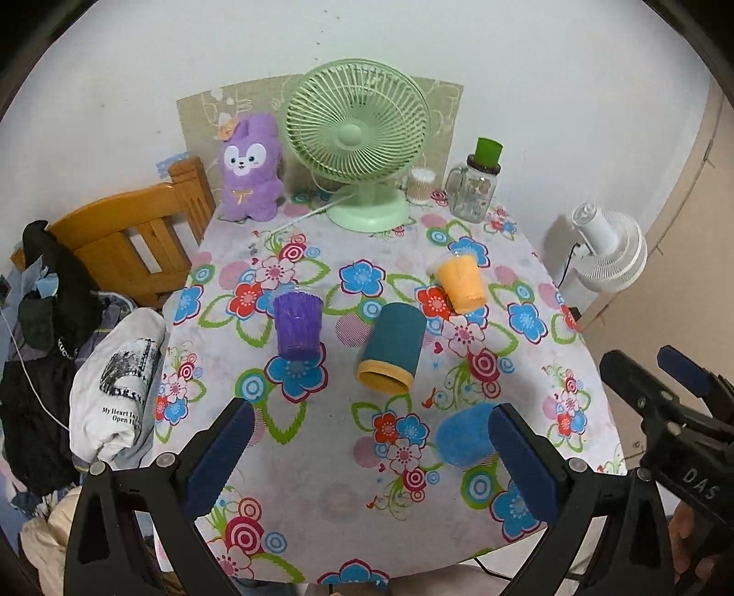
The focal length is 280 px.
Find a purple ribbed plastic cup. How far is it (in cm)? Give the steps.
Location: (298, 324)
Edges: (275, 324), (321, 326)
Span in pixels = √((321 − 275)² + (326 − 324)²) = 46 px
Physical span ≈ 6.0 cm
Distance from the camera = focal length × physical span / span in pixels = 280 × 6.0 / 46 = 36.5 cm
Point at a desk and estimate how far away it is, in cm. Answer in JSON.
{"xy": [317, 495], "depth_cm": 27.6}
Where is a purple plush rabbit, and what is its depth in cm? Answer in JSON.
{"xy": [250, 168], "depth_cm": 45.1}
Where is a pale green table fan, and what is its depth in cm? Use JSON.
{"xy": [357, 142], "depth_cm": 33.9}
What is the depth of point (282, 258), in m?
0.48
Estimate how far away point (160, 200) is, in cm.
48.3
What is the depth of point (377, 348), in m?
0.33
